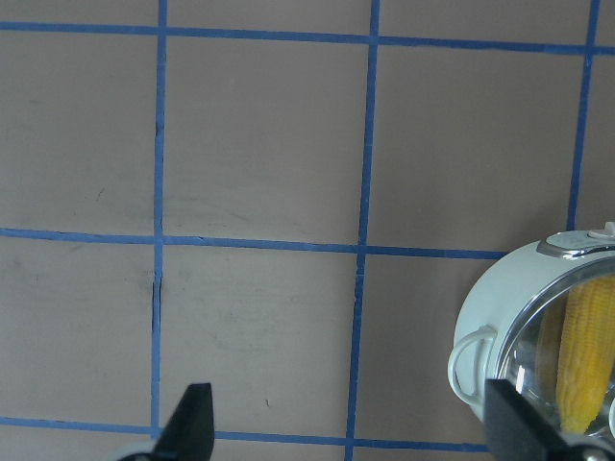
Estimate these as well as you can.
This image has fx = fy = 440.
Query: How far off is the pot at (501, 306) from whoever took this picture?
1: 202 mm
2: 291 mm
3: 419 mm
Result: 3
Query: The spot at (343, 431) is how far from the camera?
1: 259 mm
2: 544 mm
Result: 2
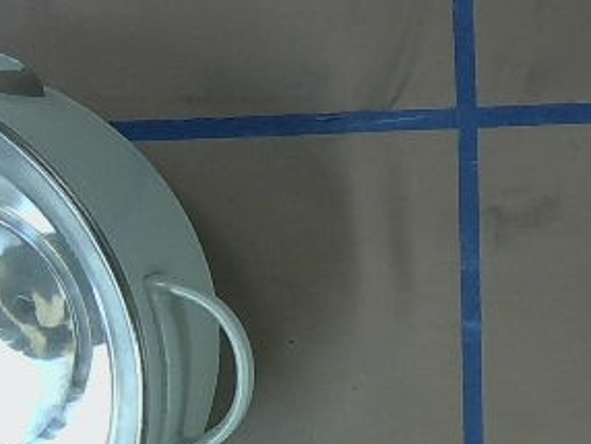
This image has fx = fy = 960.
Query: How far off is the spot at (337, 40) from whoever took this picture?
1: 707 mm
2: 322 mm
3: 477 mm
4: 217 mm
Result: 3
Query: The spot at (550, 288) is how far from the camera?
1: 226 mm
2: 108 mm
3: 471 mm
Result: 3
